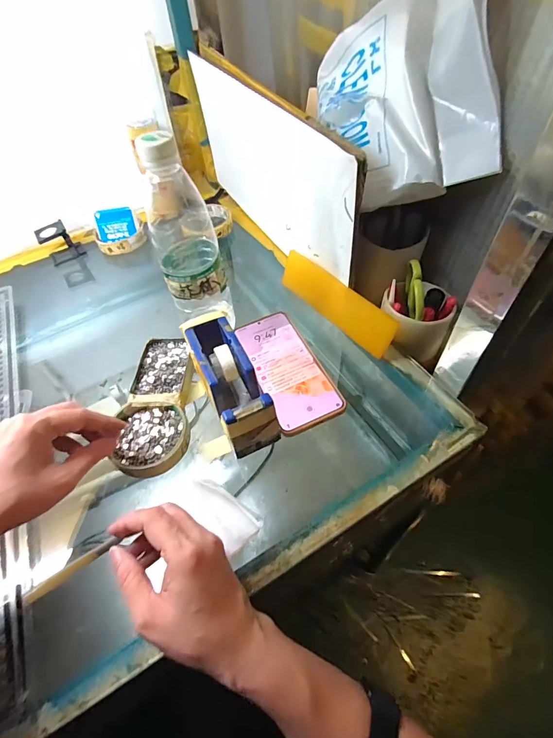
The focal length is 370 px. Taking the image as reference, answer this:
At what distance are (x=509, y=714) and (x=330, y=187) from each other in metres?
1.160

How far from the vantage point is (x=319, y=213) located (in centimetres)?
41.2

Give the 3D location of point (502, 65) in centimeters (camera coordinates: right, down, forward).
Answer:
(18.8, -25.1, 30.3)

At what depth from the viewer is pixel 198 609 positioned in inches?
9.52

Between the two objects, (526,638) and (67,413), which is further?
(526,638)

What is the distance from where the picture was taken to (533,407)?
28.62 inches

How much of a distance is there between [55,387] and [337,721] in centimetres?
104.8

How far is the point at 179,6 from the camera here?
0.512m

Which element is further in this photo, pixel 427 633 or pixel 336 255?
pixel 427 633

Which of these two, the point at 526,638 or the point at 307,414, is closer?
the point at 307,414

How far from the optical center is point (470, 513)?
103.5 cm

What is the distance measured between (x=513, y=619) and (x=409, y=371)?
0.875m

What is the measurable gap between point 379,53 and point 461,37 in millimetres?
82

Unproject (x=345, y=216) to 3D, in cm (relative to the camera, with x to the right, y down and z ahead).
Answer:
(7.1, -15.7, 37.6)

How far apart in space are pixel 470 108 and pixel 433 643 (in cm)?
107.2

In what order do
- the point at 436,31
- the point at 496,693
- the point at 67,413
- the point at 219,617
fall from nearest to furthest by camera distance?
the point at 219,617 → the point at 67,413 → the point at 436,31 → the point at 496,693

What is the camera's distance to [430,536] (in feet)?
3.560

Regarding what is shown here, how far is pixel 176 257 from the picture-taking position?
409mm

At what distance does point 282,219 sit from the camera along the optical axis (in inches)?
20.57

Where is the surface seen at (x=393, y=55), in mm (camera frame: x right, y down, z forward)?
(108, -289, 337)

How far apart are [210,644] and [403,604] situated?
844 mm

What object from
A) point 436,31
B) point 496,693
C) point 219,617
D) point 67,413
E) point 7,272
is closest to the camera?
point 219,617

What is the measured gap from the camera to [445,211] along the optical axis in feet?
1.381
